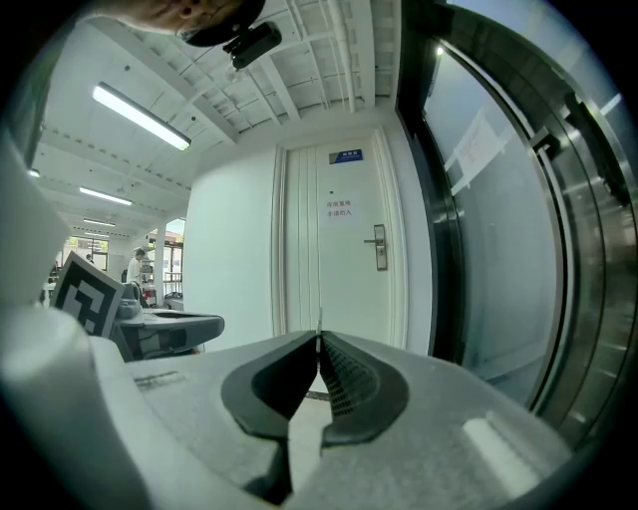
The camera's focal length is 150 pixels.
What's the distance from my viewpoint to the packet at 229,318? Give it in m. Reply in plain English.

I can't answer that: there isn't a packet in the photo.

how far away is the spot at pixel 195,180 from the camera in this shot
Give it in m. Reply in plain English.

That's 1.604 metres.

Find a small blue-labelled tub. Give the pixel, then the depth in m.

No small blue-labelled tub in view, so I can't say.

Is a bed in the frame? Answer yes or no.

No

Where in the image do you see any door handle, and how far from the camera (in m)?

377,247, 0.989 metres

